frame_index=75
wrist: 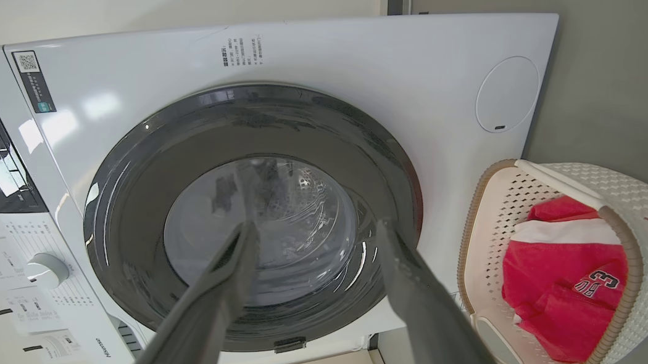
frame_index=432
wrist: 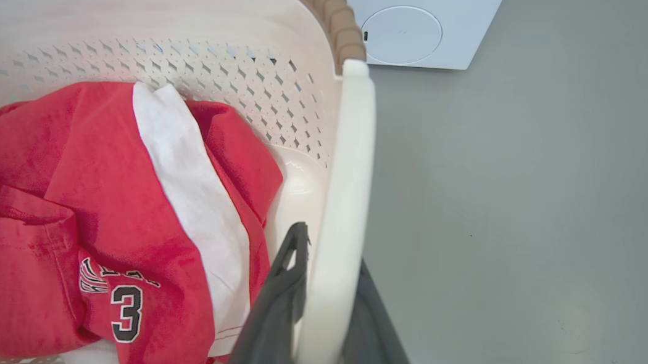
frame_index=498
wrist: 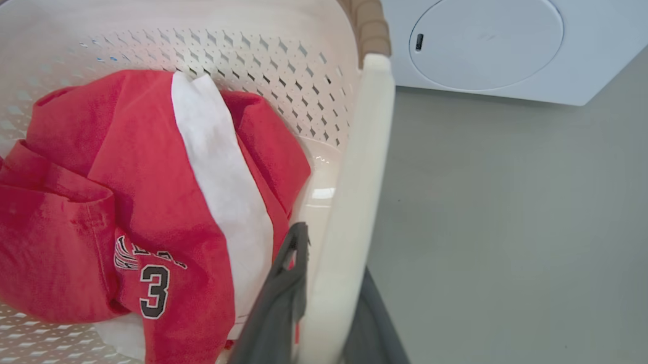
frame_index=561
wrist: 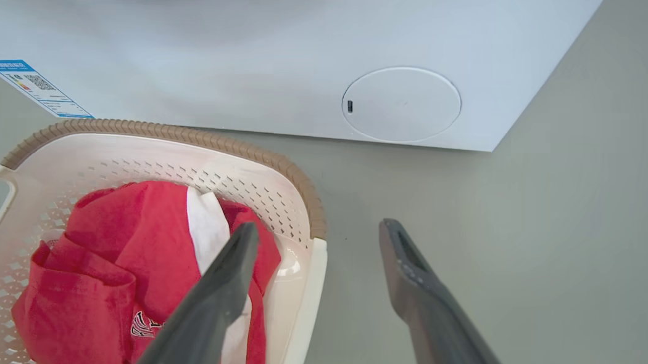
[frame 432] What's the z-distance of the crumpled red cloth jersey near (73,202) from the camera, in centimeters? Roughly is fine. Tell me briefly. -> Close to 18 centimetres.
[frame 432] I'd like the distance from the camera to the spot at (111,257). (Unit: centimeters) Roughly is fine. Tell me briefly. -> The depth is 18 centimetres.
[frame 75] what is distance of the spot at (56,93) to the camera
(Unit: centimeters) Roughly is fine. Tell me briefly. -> Approximately 31 centimetres.
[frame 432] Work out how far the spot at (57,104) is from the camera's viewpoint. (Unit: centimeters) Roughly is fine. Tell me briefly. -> 19 centimetres, roughly.
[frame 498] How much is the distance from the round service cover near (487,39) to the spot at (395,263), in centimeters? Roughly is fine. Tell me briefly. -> Somewhere around 15 centimetres.
